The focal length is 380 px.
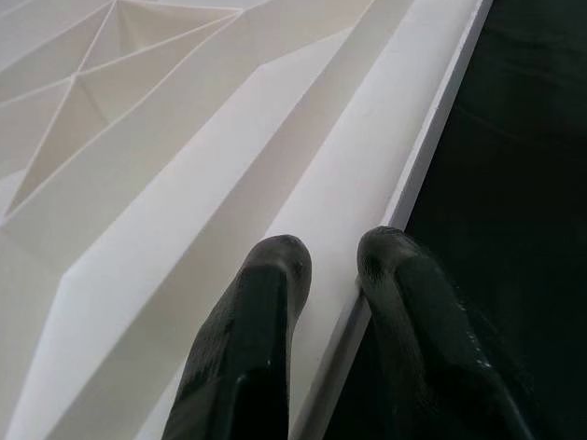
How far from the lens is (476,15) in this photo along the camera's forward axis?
0.679 feet

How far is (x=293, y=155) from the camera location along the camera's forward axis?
156 millimetres

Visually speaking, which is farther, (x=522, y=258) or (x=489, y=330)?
(x=522, y=258)

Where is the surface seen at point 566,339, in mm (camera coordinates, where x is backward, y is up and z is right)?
(-113, -36, 82)

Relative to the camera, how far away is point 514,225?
140 mm

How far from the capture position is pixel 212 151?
0.548ft

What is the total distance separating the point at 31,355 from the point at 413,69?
0.20 m

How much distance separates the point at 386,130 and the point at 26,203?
141 mm

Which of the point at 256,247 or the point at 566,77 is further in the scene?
the point at 566,77

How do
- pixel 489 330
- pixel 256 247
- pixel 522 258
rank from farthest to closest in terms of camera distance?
pixel 522 258 → pixel 256 247 → pixel 489 330

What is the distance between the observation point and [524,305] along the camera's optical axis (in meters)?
0.12

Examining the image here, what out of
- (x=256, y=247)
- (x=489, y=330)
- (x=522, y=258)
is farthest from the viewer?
(x=522, y=258)

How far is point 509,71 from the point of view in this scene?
197 millimetres

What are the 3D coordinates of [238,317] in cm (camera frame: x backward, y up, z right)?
(-6.4, -1.6, -0.9)

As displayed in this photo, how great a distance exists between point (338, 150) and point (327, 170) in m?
0.01

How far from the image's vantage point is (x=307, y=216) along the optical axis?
0.456 ft

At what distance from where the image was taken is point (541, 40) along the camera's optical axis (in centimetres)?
21.5

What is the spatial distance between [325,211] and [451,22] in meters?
0.15

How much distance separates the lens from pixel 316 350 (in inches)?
3.69

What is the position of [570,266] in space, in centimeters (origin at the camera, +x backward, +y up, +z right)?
(-12.7, -1.6, 9.4)

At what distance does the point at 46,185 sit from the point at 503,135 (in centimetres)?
18.7

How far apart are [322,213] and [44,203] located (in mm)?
100

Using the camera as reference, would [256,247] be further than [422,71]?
No
